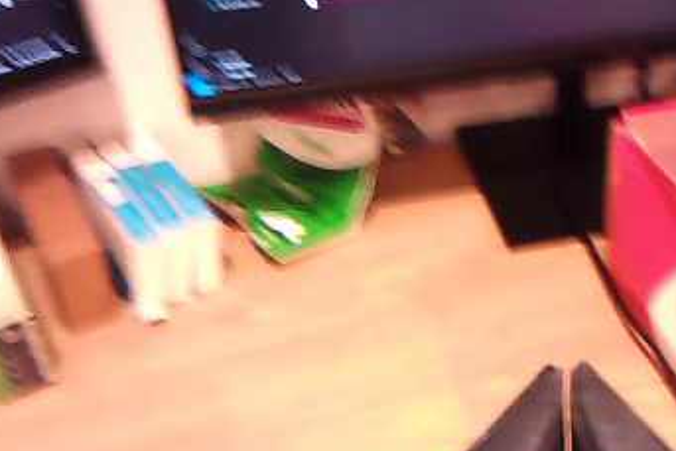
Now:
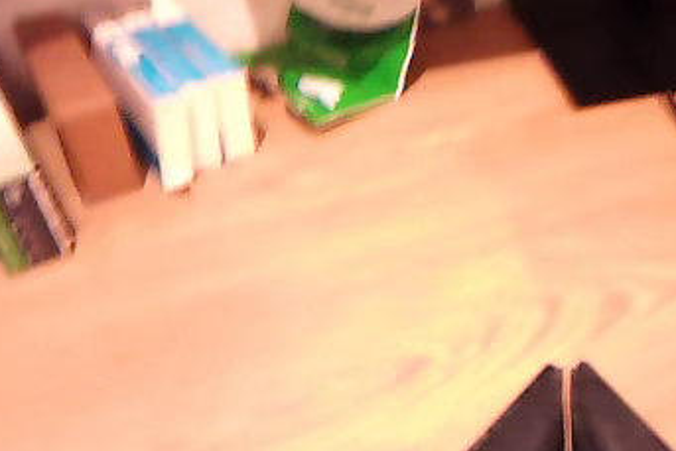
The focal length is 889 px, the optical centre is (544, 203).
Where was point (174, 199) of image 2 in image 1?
[149, 329]
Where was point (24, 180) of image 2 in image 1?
[18, 324]
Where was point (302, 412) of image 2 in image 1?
out of view
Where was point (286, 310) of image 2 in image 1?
[246, 443]
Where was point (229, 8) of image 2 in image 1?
[203, 144]
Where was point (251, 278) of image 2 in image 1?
[215, 411]
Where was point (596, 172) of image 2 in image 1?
[524, 313]
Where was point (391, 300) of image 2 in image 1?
[338, 436]
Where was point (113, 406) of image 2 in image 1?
out of view
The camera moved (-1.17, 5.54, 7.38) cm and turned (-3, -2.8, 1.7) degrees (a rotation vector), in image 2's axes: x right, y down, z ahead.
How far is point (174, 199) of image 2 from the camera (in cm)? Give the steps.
Match in image 1: (149, 329)
Lens distortion: small
Corrected for the turn = (149, 329) rotated by (3, 2.8, -1.7) degrees = (205, 290)
Parallax in y = 290 − 199 = 91 px
Pixels from centre = 290 − 203 = 87 px
Depth = (focal length × move down − pixels from centre × move ahead) ÷ parallax = (889 × 5.54 − 87 × 7.38) ÷ 91 = (4925.06 − 642.06) ÷ 91 = 4283 ÷ 91 = 47.1 cm
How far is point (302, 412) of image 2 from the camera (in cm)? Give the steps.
Match in image 1: out of view, so can't triangulate
Depth by eye ≈ 34.9 cm
